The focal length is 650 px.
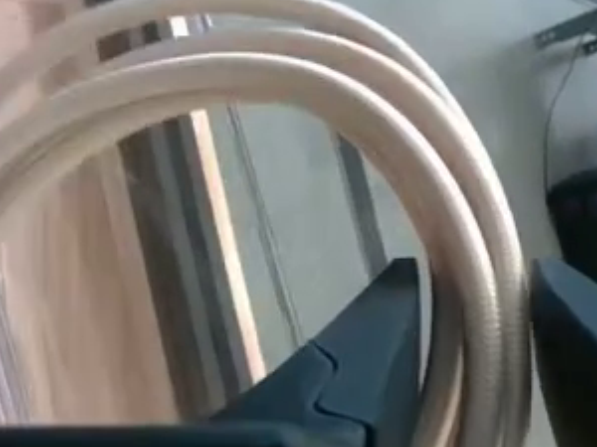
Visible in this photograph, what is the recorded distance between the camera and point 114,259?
0.797 feet

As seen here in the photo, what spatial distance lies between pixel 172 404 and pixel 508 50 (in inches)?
93.84

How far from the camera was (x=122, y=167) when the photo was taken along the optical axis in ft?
0.818

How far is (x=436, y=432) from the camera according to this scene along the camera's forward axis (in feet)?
0.332

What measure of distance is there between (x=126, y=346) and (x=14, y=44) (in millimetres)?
108

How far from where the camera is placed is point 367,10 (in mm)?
1795

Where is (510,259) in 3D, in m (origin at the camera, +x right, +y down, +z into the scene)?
(0.035, 0.006, 0.102)

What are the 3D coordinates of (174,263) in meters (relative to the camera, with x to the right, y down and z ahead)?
(-0.042, 0.014, 0.245)

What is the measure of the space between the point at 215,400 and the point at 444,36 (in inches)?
78.48

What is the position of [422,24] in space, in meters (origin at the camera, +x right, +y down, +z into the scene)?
(0.390, -0.626, 1.975)

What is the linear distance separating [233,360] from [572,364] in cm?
17.2

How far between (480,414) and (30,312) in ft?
0.539

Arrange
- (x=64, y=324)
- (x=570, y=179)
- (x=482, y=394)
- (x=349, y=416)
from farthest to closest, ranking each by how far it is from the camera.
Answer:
(x=570, y=179) > (x=64, y=324) > (x=482, y=394) > (x=349, y=416)

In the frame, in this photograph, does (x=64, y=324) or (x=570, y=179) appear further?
(x=570, y=179)

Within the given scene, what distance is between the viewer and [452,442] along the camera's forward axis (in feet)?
0.329

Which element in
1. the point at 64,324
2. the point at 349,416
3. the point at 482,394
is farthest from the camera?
the point at 64,324

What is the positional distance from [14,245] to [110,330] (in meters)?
0.041

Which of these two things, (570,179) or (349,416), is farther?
(570,179)

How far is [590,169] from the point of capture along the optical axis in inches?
99.77

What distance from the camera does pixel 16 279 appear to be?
0.221 metres

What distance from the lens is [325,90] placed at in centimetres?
10.8

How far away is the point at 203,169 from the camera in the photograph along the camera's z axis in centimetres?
25.4

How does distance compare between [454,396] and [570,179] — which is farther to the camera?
[570,179]
